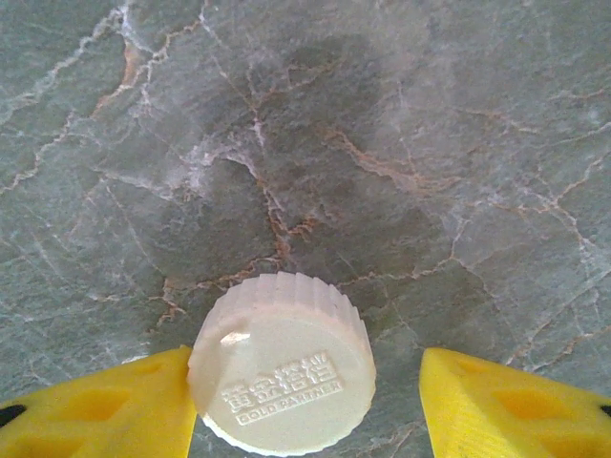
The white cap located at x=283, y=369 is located 1.6 centimetres from the end effector's fingertips.
